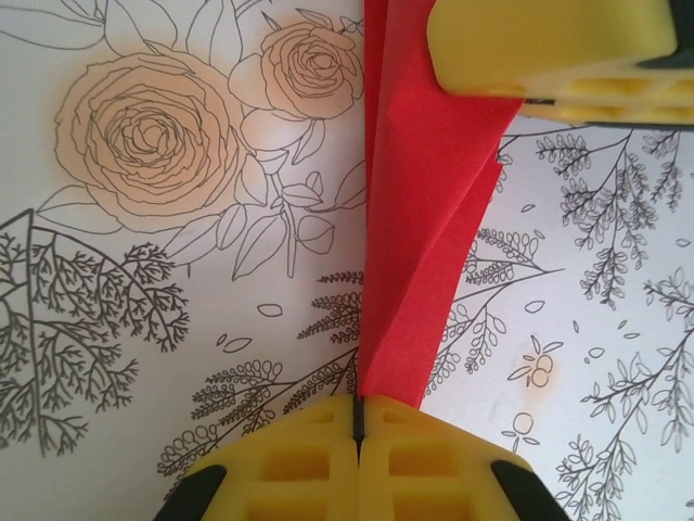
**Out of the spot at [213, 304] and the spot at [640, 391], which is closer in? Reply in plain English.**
the spot at [213, 304]

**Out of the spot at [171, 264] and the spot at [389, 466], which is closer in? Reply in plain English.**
the spot at [389, 466]

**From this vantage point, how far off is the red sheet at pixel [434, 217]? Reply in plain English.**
The depth is 0.081 m.

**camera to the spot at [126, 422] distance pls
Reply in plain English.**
Maybe 0.084 m.

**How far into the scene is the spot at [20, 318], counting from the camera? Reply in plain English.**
About 0.082 m.

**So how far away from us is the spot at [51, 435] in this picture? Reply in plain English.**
0.081 m.

